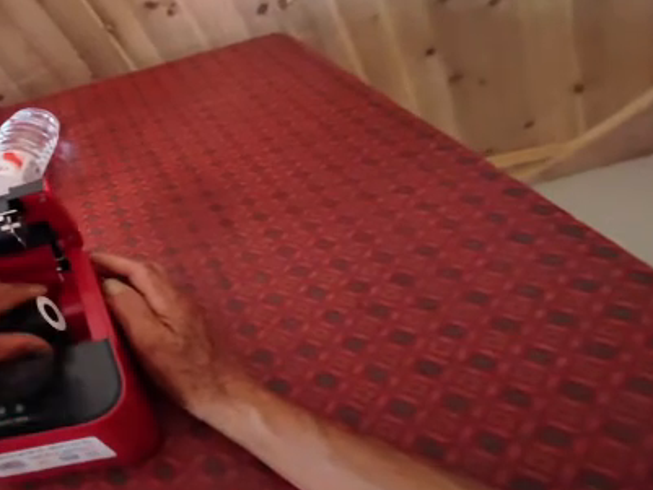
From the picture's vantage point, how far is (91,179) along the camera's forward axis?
512 millimetres

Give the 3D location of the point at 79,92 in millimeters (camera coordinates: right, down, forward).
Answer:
(-291, -271, 653)

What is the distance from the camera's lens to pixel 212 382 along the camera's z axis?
1.032ft

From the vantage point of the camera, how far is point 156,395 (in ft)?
1.140

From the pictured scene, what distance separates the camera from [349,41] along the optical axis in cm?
99.5

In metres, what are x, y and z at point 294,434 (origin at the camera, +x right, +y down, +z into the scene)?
(-0.017, 0.123, 0.308)

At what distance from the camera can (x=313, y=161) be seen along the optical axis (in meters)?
0.535

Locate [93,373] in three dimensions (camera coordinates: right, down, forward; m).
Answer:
(-0.105, 0.091, 0.263)

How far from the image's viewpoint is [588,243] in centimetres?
48.1

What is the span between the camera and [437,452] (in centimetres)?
36.5

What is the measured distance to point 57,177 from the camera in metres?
0.517

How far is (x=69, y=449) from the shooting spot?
0.264 m
